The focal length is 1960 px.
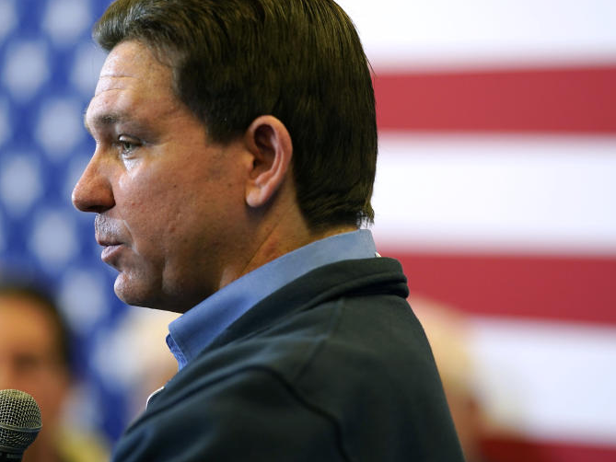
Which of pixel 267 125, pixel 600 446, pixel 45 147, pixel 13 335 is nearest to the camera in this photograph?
pixel 267 125

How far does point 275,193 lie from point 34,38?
18.1ft

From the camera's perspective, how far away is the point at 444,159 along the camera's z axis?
228 inches

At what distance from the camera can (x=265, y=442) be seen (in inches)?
52.9

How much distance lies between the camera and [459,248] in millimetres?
5758

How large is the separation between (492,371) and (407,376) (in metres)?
4.02

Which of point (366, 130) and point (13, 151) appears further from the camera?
point (13, 151)

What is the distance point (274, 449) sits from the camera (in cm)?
134

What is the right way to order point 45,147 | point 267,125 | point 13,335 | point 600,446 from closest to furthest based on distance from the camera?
point 267,125, point 13,335, point 600,446, point 45,147

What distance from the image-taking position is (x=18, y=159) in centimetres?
720

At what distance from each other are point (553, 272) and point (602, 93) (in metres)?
0.52

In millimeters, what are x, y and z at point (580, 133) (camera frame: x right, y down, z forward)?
(767, -274, 5545)

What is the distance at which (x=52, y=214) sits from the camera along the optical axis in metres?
7.08

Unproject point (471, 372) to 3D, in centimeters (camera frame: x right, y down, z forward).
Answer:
(43, 37, 518)

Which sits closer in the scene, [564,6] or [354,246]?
[354,246]

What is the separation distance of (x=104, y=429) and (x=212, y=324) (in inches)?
201

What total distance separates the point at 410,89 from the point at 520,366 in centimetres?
95

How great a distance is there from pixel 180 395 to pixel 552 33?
14.0 feet

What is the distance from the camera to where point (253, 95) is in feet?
5.84

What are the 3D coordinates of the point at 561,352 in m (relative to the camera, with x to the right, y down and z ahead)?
(0.71, 0.34, 5.49)

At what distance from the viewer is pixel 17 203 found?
23.6 ft

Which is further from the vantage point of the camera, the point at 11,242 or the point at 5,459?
the point at 11,242

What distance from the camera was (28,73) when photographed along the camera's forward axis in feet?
23.6
